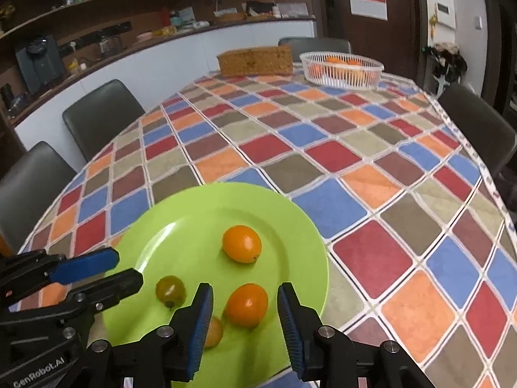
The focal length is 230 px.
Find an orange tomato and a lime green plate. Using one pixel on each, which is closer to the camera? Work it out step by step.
Orange tomato: at (246, 305), depth ≈ 15.8 cm
Lime green plate: at (300, 232), depth ≈ 20.5 cm
Depths: 15.8 < 20.5
Closer: orange tomato
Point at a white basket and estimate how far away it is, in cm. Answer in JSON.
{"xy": [341, 68], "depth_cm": 45.8}
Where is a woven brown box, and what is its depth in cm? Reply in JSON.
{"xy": [254, 61], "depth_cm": 61.1}
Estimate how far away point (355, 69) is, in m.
0.417
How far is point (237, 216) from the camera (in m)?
0.240
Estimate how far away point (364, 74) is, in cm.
45.0
